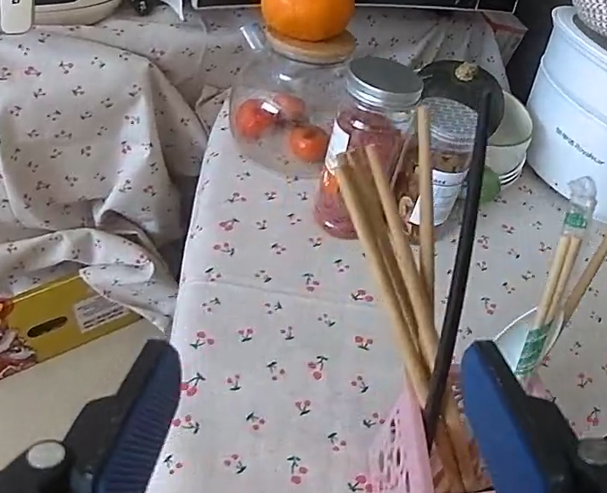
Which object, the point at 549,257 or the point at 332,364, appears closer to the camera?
the point at 332,364

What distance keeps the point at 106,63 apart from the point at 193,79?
109mm

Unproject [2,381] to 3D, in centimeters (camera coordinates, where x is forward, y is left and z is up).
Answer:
(61.4, 41.1, -18.9)

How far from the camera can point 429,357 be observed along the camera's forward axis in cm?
21.8

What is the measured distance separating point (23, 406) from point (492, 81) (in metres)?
0.690

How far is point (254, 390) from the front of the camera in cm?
33.5

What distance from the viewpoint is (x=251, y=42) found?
19.71 inches

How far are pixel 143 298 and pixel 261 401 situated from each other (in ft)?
1.157

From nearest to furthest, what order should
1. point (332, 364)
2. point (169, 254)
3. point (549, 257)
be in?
1. point (332, 364)
2. point (549, 257)
3. point (169, 254)

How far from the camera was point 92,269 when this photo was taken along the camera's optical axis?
60.5 cm

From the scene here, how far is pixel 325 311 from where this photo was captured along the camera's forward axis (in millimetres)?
391

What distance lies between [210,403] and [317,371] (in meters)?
0.077

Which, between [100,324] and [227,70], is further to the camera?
[100,324]

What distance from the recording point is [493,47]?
2.358ft

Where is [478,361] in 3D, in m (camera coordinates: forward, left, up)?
(0.109, -0.038, -0.026)

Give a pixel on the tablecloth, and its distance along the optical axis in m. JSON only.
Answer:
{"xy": [308, 296], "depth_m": 0.399}

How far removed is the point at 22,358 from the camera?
2.021 feet

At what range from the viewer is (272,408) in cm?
32.9
